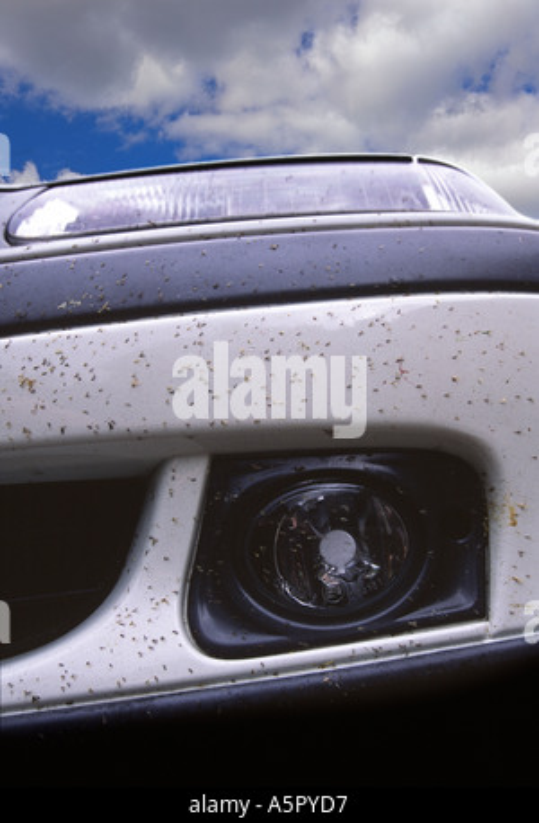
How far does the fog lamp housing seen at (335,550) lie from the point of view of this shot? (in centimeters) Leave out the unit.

81.5

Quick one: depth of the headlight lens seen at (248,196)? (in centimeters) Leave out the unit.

109.6

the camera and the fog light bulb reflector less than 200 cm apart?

yes

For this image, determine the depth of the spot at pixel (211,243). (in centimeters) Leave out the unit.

84.4

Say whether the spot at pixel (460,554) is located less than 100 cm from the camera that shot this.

yes

